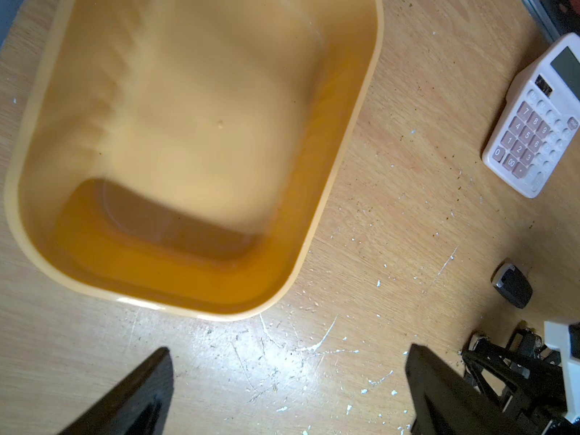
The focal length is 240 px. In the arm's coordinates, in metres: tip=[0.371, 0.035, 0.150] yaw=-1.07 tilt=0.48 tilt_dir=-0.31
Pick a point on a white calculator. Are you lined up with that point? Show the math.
White calculator: pixel (557, 91)
Going straight down, the gripper lands at: (232, 256)
Gap right in the image: about 0.391 m
Gap up in the image: about 0.167 m
Image right, in the arm's axes = (cos(yaw), sin(yaw)) = (cos(-1.07), sin(-1.07)) = (0.480, -0.877)
Image up, in the arm's axes = (-sin(yaw), cos(yaw)) = (0.877, 0.480)
Move = gap right * image right + gap up * image up = 0.391 * (0.480, -0.877) + 0.167 * (0.877, 0.480) = (0.334, -0.263) m
New position = tip + move = (0.371, 0.035) + (0.334, -0.263) = (0.705, -0.228) m
Length of the move = sqrt(0.334^2 + (-0.263)^2) = 0.425 m
Lined up (within 0.02 m)? 0.425 >= 0.02, so no
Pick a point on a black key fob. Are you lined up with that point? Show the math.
Black key fob: pixel (511, 284)
Going straight down, the gripper lands at: (232, 256)
Gap right in the image: about 0.391 m
Gap up in the image: about -0.074 m
Image right, in the arm's axes = (cos(yaw), sin(yaw)) = (cos(-1.07), sin(-1.07)) = (0.480, -0.877)
Image up, in the arm's axes = (-sin(yaw), cos(yaw)) = (0.877, 0.480)
Move = gap right * image right + gap up * image up = 0.391 * (0.480, -0.877) + (-0.074) * (0.877, 0.480) = (0.123, -0.378) m
New position = tip + move = (0.371, 0.035) + (0.123, -0.378) = (0.494, -0.343) m
Length of the move = sqrt(0.123^2 + (-0.378)^2) = 0.398 m
Lined up (within 0.02 m)? 0.398 >= 0.02, so no
